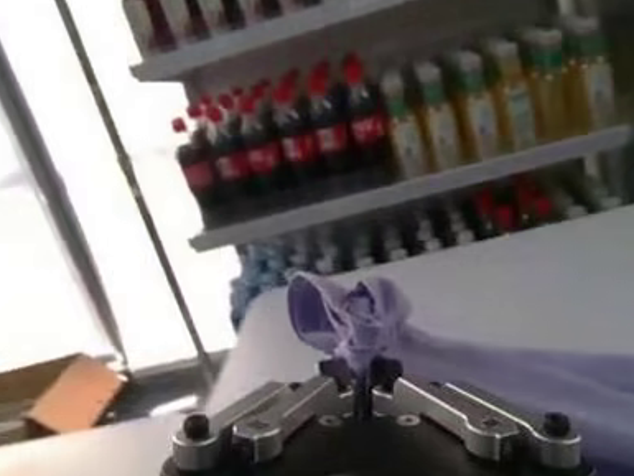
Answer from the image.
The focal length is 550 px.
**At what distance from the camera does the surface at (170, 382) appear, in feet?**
Estimated at 7.1 feet.

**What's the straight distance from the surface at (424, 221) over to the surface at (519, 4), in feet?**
My estimate is 1.9 feet.

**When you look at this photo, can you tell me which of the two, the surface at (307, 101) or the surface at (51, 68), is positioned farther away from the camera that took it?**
The surface at (51, 68), I'd say.

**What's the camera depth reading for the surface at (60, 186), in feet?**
Approximately 6.2 feet.

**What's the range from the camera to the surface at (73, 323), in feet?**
The depth is 6.9 feet.

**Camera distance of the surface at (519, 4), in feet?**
Its depth is about 4.2 feet.

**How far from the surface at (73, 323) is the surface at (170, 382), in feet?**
Close to 1.4 feet.

